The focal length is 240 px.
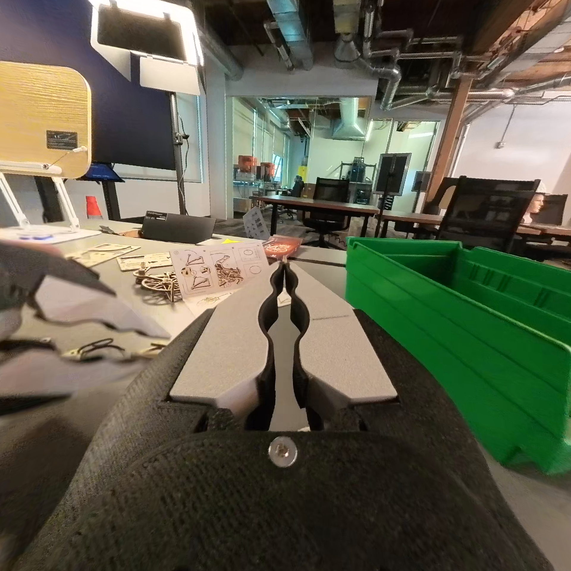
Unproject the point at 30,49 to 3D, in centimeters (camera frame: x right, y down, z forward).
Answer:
(-129.0, -119.5, 121.3)

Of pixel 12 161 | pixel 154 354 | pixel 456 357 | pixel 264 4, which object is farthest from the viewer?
pixel 264 4

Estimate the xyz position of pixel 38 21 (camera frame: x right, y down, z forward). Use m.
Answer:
(-1.255, -1.339, 1.217)

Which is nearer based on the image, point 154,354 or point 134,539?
point 134,539

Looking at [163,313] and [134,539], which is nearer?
[134,539]

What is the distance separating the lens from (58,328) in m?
0.271

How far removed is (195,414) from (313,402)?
34 millimetres

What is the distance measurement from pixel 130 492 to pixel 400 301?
0.850ft

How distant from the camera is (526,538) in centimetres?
4.2

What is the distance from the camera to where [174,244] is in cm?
64.7

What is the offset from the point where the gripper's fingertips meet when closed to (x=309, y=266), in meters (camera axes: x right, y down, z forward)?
(0.057, -0.032, 0.410)

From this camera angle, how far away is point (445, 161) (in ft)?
13.670

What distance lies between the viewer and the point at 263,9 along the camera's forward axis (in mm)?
3459

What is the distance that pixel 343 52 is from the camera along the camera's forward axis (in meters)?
3.732

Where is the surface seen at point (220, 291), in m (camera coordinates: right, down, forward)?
(-0.106, 0.010, 0.390)

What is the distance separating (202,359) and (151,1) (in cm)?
77.9

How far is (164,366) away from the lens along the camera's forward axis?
0.073 meters

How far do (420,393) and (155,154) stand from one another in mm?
2492

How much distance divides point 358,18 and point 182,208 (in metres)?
3.908

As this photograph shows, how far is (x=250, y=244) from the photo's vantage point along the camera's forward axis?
452mm

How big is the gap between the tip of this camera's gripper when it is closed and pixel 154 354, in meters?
0.180

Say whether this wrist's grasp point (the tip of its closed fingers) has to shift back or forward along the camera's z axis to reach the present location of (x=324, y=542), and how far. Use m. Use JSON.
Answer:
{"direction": "back", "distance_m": 0.114}

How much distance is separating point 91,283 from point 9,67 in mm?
786

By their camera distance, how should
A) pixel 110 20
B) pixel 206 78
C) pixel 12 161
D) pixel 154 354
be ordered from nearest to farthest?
pixel 154 354
pixel 110 20
pixel 12 161
pixel 206 78

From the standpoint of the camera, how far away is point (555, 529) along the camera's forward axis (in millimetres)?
135

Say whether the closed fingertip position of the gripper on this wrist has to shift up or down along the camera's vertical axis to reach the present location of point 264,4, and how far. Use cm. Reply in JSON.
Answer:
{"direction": "up", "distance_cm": 393.3}

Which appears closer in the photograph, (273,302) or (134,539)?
(134,539)
